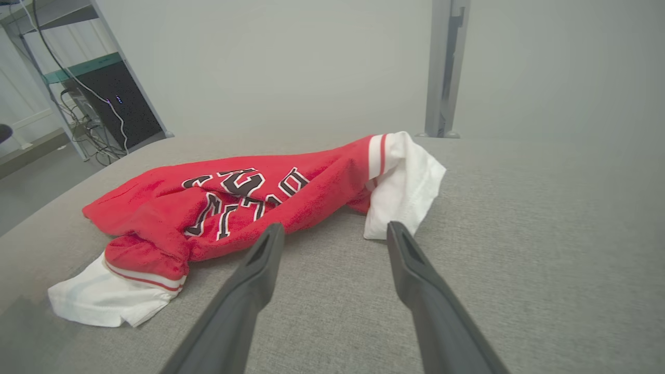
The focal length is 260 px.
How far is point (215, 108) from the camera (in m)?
0.854
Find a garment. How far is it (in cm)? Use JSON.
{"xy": [190, 213], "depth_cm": 23.4}
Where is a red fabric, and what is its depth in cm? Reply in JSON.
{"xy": [146, 212], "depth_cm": 21.9}
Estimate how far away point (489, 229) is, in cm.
22.3
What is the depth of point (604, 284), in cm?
17.2
